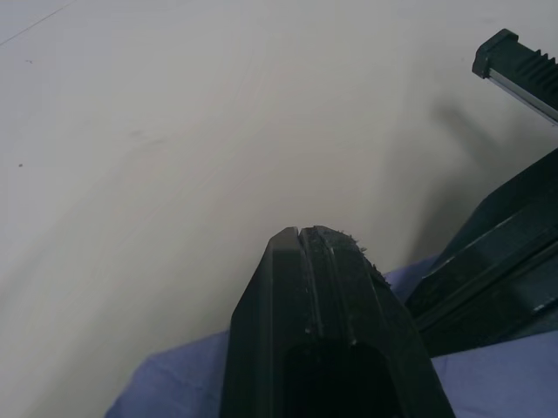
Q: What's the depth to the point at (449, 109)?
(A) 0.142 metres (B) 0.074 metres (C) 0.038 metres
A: A
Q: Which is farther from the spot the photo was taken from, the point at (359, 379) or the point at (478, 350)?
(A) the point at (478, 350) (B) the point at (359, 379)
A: A
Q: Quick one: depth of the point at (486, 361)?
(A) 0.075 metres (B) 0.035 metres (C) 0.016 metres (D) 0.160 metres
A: A
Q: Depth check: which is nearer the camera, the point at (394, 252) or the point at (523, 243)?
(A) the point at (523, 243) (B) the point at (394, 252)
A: A
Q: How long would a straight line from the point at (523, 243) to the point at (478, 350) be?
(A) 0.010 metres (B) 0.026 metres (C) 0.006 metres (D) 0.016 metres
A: B
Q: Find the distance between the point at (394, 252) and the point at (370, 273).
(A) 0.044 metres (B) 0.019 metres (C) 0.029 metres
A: A
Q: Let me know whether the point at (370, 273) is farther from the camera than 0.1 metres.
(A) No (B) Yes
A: A
